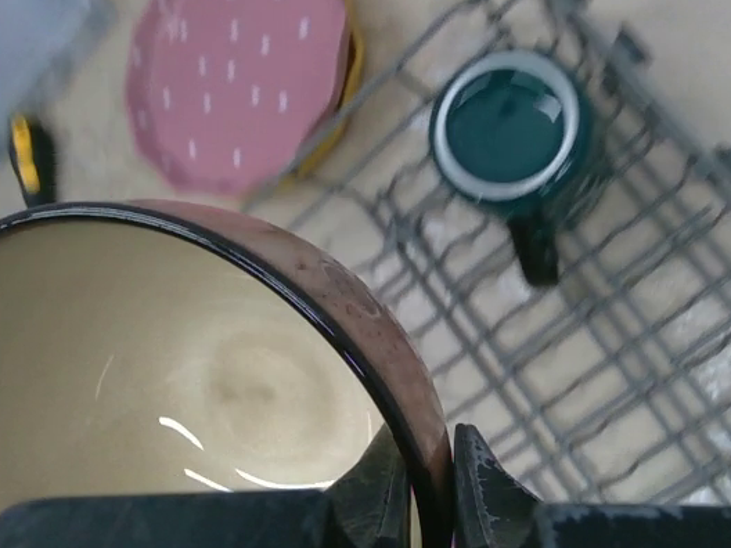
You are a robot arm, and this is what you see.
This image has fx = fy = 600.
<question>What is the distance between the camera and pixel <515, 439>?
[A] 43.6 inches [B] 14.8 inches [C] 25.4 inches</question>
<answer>B</answer>
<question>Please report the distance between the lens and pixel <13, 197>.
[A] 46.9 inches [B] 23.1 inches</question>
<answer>B</answer>
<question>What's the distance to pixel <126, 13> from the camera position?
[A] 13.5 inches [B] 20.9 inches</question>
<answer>B</answer>
